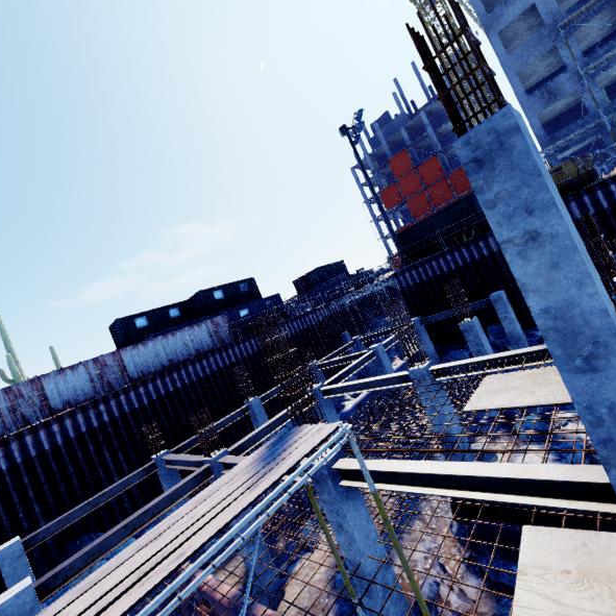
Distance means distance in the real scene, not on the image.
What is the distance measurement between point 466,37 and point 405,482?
6.30 meters

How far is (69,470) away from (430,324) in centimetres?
2180

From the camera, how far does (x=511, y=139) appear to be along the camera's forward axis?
3.39 meters

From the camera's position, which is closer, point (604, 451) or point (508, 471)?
point (604, 451)

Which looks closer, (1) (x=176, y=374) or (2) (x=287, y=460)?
(2) (x=287, y=460)

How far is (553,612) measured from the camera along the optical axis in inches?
110

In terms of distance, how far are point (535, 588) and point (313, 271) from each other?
43.9 meters

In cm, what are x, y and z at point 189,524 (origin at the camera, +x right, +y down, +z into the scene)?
(-136, 246, 384)

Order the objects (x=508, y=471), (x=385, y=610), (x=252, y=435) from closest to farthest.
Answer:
(x=508, y=471) → (x=385, y=610) → (x=252, y=435)

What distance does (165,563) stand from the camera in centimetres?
333

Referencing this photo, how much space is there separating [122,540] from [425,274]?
20.4 m

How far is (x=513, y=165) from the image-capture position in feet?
11.3

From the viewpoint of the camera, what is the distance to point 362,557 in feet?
22.0

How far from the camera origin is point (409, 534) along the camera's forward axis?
1025cm

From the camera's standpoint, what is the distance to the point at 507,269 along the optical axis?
758 inches

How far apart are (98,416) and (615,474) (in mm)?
19430

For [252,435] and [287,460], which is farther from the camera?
[252,435]

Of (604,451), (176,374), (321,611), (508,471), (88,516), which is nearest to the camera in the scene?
(604,451)

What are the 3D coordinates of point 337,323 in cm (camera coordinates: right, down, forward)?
(316, 168, 3684)

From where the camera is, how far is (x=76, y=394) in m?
18.3

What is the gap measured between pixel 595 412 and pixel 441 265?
1923 cm

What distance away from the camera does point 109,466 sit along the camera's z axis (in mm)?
16385

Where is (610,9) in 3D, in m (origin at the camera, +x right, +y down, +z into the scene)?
(23.57, -23.30, 25.86)
